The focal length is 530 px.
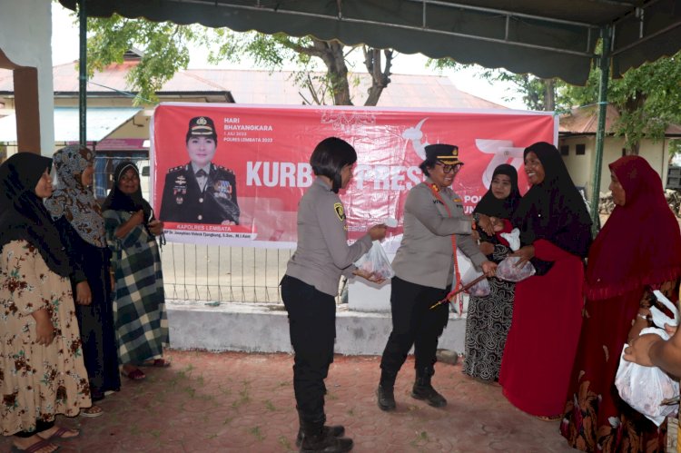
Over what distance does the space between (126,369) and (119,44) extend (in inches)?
301

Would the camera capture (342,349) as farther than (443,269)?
Yes

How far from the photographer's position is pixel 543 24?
15.3ft

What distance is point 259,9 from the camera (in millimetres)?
4551

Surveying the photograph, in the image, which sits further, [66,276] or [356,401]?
[356,401]

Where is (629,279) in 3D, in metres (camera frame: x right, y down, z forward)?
(1.64, 0.30, 2.99)

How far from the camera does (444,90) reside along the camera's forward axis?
87.0 ft

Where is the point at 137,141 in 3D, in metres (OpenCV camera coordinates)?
(-6.41, -2.70, 16.72)

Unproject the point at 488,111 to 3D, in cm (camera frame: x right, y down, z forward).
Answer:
(139, -108, 496)

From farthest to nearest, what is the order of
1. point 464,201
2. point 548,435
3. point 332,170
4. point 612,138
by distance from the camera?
point 612,138 > point 464,201 > point 548,435 > point 332,170

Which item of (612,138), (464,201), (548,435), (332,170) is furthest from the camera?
(612,138)

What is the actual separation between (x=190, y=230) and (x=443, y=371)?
2.73 meters

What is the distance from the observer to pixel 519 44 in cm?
465

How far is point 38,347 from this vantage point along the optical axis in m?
3.11

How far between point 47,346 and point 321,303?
1.68 m

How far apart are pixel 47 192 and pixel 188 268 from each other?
6.26 m

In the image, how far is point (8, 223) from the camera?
2875mm

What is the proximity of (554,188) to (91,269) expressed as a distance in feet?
10.8

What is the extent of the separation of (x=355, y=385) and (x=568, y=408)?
1.67 metres

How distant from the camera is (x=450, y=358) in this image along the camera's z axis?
4887mm

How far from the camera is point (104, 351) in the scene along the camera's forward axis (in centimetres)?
384

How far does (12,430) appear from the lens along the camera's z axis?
3.09m

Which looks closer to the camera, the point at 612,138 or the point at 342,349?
the point at 342,349
